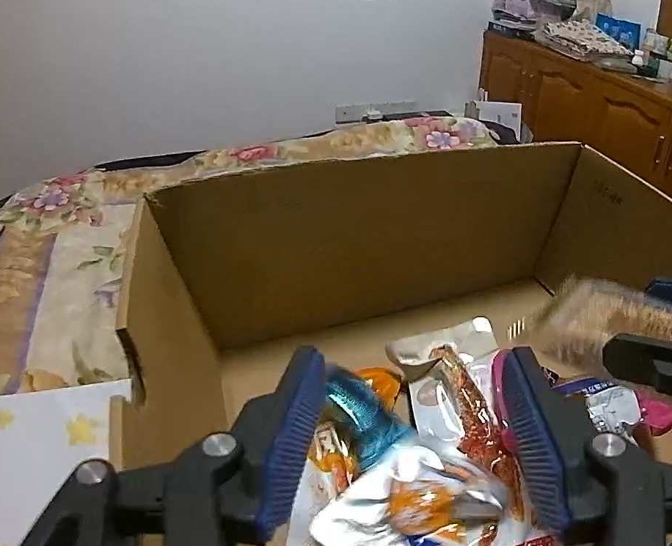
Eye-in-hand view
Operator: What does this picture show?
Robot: A gripper with two dark fingers reaches into an open cardboard box holding shiny snack-like packets, with a floral-covered bed and a wooden cabinet behind it.
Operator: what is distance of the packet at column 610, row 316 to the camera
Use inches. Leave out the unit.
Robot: 6.1
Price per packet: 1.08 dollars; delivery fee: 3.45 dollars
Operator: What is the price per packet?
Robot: The price per packet is 1.08 dollars.
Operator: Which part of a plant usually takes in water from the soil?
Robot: The roots
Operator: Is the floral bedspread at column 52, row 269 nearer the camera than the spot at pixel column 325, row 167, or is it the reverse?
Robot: spot at pixel column 325, row 167
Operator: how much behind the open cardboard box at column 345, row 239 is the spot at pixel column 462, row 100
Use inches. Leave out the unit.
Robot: 74.4
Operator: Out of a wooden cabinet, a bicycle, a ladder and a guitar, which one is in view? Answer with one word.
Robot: Cabinet
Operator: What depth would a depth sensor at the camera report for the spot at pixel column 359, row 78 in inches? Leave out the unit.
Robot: 77.2
